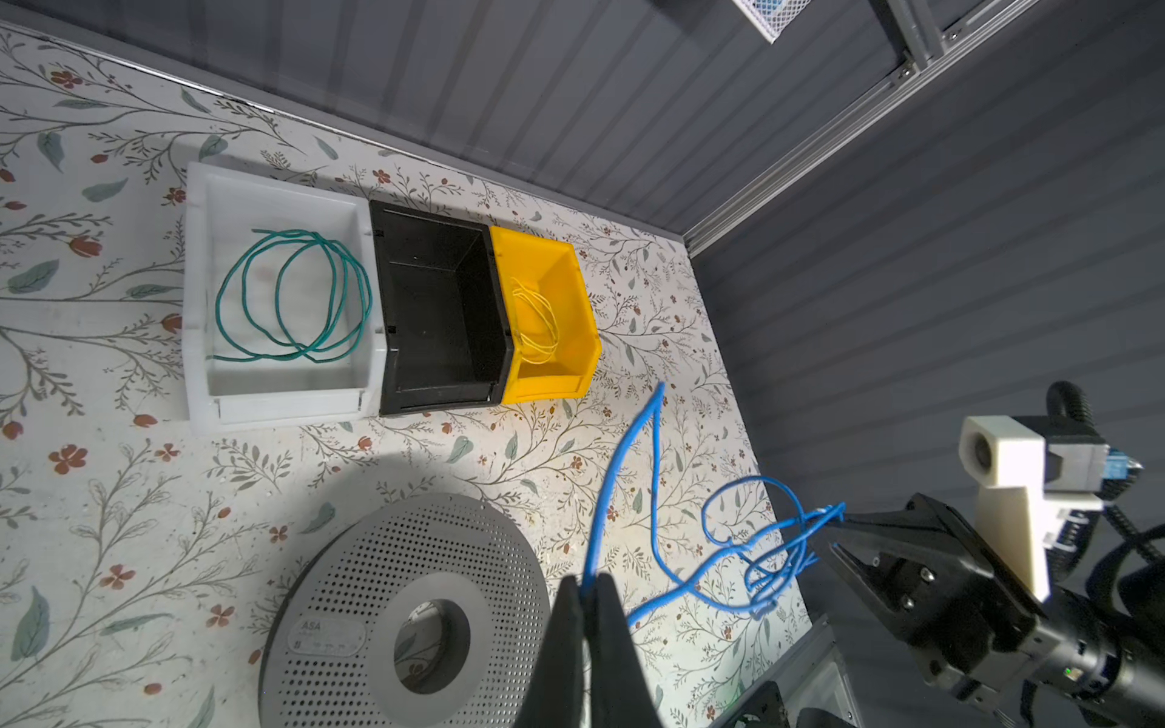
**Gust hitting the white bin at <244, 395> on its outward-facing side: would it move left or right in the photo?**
Right.

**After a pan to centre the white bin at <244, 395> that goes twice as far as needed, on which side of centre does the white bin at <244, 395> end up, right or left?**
Right.

